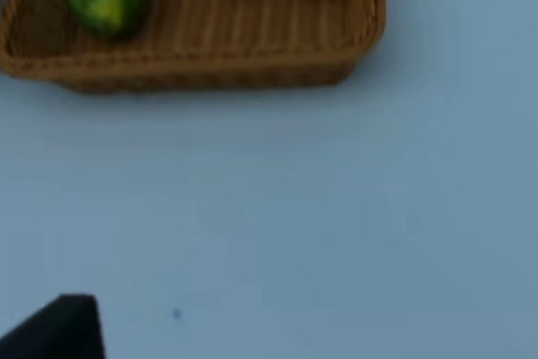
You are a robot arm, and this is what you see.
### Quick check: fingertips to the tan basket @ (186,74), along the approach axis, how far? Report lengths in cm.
Around 40.9 cm

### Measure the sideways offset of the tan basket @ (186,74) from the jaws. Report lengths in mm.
116 mm left

